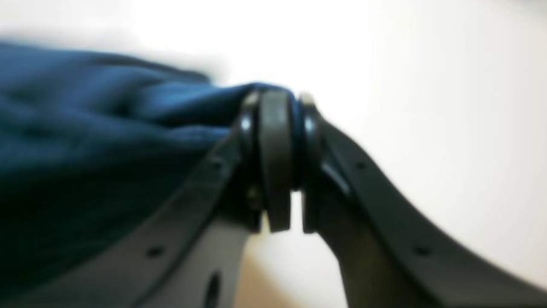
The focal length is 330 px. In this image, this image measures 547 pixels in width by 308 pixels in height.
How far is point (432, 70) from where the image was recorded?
1.088 feet

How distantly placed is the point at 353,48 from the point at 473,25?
0.15 m

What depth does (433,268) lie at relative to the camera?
2.08 inches

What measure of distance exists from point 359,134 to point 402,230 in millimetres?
245

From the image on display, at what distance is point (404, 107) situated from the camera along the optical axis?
1.030 ft

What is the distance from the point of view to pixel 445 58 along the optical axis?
0.34m

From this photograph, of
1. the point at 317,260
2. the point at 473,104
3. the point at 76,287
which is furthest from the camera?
the point at 473,104

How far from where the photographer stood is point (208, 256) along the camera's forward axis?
2.75 inches

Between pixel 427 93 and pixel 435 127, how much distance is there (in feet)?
0.12

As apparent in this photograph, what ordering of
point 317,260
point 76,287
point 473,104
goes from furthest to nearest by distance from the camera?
point 473,104 → point 317,260 → point 76,287

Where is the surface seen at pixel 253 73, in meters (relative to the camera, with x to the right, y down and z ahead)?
(-0.018, -0.075, 0.307)

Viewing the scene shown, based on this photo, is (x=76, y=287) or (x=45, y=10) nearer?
(x=76, y=287)

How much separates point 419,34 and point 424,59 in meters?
0.03

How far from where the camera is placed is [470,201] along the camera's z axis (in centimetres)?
29.1

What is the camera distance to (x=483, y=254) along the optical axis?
277 millimetres

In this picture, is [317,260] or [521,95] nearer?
[317,260]

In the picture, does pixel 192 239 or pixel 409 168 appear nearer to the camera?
pixel 192 239

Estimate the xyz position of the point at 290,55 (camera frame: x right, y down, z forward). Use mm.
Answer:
(17, -96, 318)

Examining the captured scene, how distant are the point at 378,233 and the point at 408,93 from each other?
0.956 feet

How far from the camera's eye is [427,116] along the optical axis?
31.3 centimetres

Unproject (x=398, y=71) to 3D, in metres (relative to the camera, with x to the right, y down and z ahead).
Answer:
(0.126, -0.084, 0.326)

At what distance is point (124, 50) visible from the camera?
0.972ft

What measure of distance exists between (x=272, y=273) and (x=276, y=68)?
18.0 centimetres
